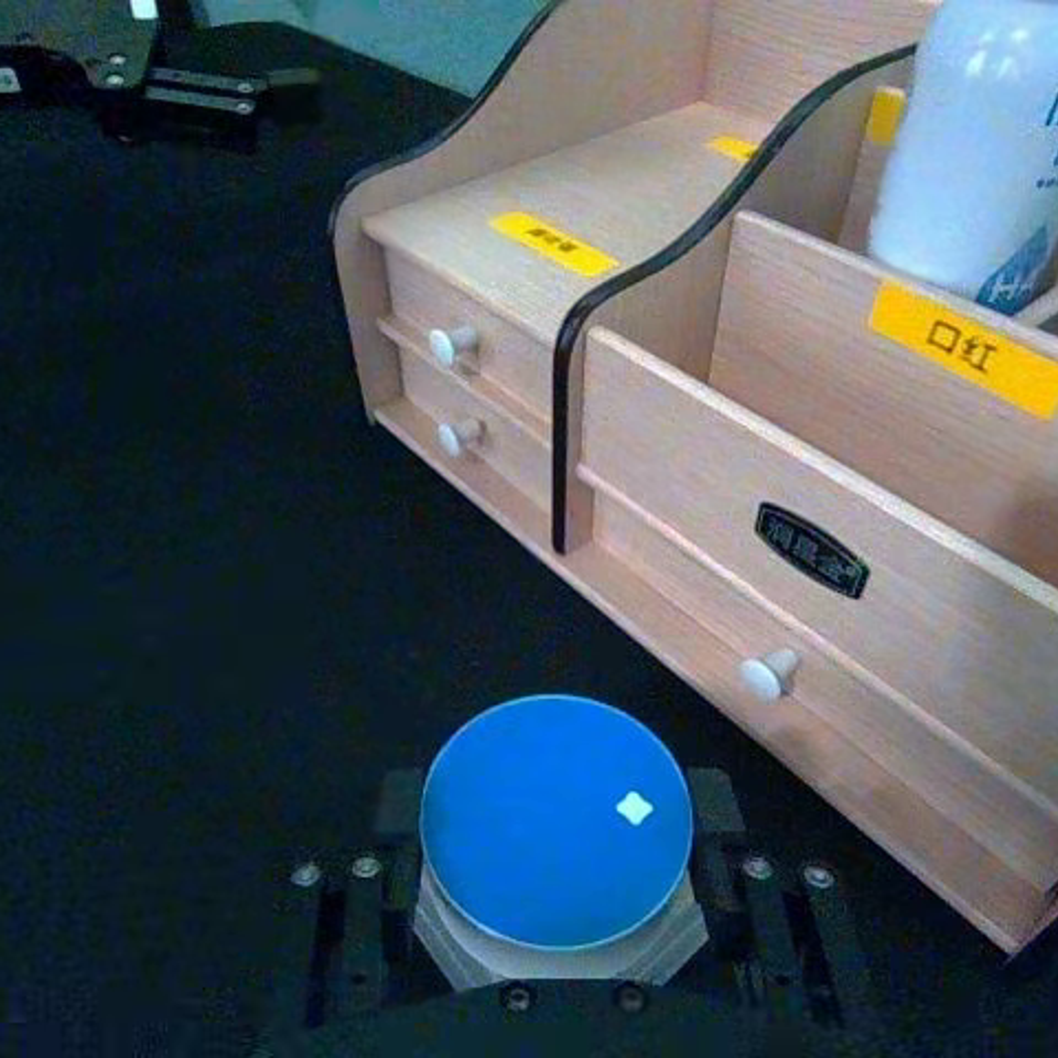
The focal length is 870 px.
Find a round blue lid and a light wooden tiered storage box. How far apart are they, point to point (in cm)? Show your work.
Round blue lid: pixel (556, 803), depth ~ 15.2 cm
Light wooden tiered storage box: pixel (631, 329), depth ~ 24.2 cm
Difference across the image ~ 10.7 cm
Depth difference = 24.2 - 15.2 = 9.0 cm
Straight-line distance = sqrt(difference across the image**2 + depth difference**2) = sqrt(10.7**2 + 9.0**2) = 14.0 cm
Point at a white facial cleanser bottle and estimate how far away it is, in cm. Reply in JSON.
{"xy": [1021, 78], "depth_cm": 18.1}
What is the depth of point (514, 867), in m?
0.147
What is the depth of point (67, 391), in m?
0.370
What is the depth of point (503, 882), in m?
0.146
